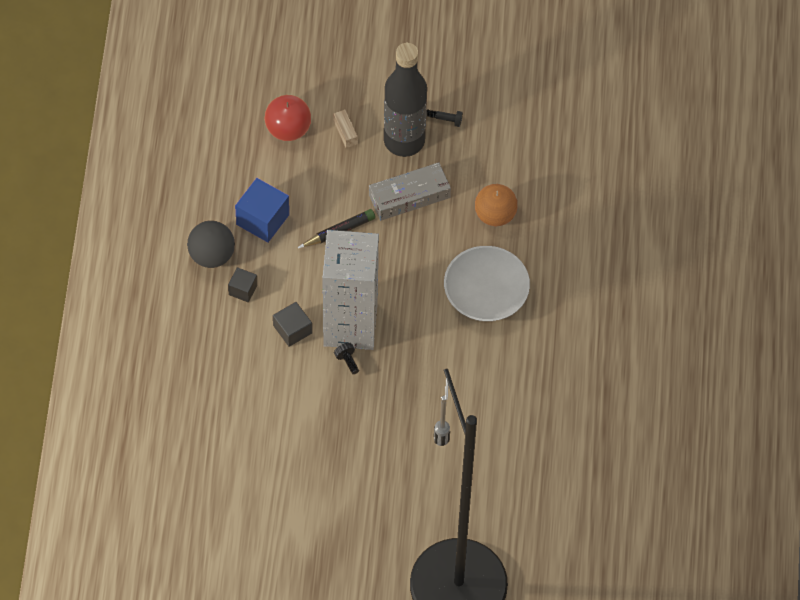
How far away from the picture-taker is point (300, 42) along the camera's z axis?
469.8 cm

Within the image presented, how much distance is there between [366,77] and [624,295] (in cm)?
51.0

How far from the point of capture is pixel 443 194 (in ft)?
14.959

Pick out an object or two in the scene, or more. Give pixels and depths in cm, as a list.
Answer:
- bolt (347,356): 443.2 cm
- marker (342,227): 453.4 cm

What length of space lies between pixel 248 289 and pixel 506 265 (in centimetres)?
36.5

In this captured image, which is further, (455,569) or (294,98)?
(294,98)

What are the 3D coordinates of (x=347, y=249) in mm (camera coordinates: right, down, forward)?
(-70, -68, 4306)

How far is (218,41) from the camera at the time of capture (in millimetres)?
4696

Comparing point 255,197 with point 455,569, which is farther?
point 255,197

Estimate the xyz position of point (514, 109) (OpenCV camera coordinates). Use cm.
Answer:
(16.6, -27.6, 464.9)

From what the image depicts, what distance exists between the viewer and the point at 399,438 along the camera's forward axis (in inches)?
173.04

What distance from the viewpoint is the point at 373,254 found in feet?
14.116

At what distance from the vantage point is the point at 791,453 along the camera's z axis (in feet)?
14.413

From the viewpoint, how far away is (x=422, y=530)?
14.207ft

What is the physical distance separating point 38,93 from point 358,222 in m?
1.192

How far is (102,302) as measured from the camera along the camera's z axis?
4488 millimetres

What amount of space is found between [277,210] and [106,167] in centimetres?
27.2

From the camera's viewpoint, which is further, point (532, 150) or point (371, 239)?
point (532, 150)
